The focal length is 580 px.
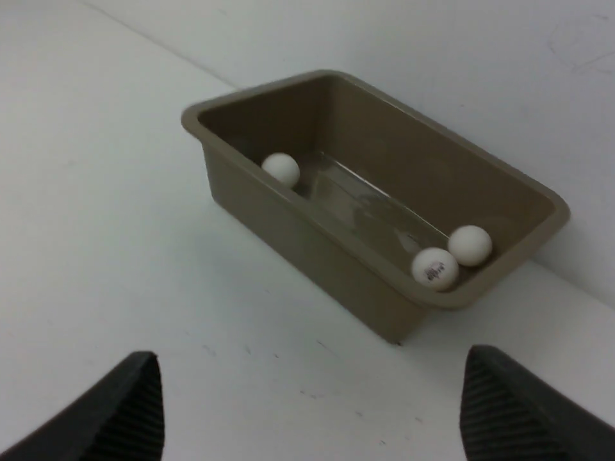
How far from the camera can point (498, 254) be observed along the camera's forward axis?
1.891ft

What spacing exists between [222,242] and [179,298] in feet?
0.27

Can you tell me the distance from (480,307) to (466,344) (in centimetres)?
5.3

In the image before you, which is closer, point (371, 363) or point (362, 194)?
point (371, 363)

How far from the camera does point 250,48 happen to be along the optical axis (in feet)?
2.40

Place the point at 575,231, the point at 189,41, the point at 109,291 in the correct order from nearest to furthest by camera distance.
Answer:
1. the point at 109,291
2. the point at 575,231
3. the point at 189,41

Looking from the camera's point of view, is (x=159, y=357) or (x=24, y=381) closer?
(x=24, y=381)

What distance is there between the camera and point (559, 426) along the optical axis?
85 millimetres

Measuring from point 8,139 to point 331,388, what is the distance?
41.0 cm

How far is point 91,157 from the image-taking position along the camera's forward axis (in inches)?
23.15

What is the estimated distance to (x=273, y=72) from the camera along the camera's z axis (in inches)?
28.48

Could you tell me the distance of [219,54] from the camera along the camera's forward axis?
2.512 feet

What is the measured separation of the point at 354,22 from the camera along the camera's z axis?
0.63 meters

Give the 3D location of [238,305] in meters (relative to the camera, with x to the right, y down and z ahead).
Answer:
(-0.057, 0.062, 0.478)

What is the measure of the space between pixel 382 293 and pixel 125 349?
19.4cm

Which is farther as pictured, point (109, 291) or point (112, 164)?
point (112, 164)

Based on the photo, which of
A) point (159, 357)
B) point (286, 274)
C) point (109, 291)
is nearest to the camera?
point (159, 357)

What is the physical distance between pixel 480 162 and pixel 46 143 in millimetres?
434

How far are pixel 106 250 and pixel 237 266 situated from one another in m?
0.11

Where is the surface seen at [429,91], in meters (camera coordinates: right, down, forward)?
(0.127, -0.145, 0.610)

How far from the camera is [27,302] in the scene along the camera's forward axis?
17.11 inches

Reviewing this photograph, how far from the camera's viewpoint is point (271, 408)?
0.41m

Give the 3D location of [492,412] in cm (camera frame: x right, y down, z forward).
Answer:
(3.3, 3.2, 10.4)
